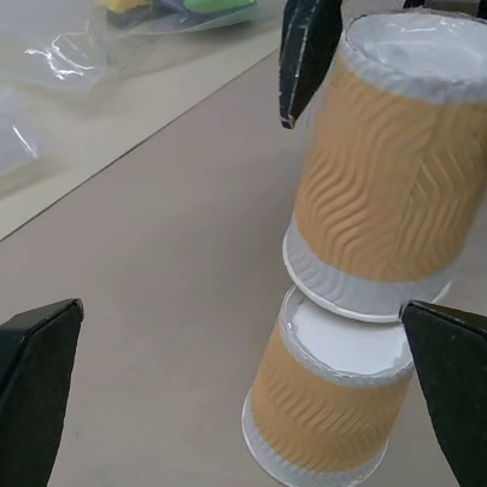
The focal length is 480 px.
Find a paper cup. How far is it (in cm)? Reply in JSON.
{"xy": [400, 164], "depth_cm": 13.0}
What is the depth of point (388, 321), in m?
0.166
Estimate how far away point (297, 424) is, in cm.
18.7
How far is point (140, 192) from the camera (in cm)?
36.1
